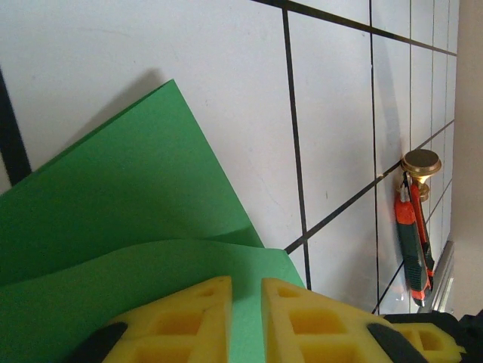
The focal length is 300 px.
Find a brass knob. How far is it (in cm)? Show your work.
Pixel: (421, 162)
Endpoints: (412, 179), (440, 162)
Span in the image = √((440 - 412)² + (179 - 162)²) = 33 px
Physical span ≈ 2.5 cm
Depth = focal length · physical span / span in the image = 300 · 2.5 / 33 = 22.7 cm
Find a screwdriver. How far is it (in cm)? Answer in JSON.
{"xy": [415, 266], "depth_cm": 27.9}
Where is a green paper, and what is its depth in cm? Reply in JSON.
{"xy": [50, 311], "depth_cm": 5.6}
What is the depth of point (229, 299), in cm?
8.1
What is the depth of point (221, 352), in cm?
6.6
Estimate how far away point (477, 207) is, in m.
0.541
